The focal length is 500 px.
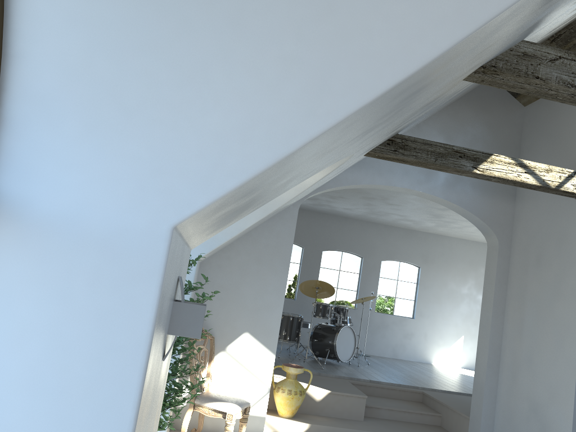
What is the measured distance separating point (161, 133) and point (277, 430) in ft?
17.2

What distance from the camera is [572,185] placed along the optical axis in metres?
5.08

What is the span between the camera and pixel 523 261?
5.97 m

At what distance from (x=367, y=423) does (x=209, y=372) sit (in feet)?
7.54

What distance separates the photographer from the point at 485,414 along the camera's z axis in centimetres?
596

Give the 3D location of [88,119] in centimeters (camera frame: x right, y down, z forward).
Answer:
(-53, -26, 133)

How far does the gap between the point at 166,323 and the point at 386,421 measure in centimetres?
569

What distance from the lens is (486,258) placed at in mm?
6464

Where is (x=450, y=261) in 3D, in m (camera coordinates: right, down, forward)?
(3.79, 1.07, 11.61)

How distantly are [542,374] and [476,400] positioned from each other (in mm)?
1076

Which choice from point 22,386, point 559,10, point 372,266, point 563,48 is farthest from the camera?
point 372,266

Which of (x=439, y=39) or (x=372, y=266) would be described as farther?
(x=372, y=266)

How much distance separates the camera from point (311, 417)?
620cm

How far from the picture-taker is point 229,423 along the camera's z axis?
4.78 metres

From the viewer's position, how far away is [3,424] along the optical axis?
1.24m

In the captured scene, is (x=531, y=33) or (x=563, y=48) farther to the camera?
(x=563, y=48)

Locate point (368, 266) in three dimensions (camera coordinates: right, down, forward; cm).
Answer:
(183, 115, 1129)

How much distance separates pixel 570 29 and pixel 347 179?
279 cm

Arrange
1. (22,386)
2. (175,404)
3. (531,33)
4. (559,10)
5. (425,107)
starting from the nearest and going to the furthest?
(22,386) < (559,10) < (531,33) < (425,107) < (175,404)

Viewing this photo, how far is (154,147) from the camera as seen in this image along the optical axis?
1.35 meters

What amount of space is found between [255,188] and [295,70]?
0.46m

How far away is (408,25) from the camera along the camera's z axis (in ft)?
4.28

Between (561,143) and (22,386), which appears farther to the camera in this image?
(561,143)
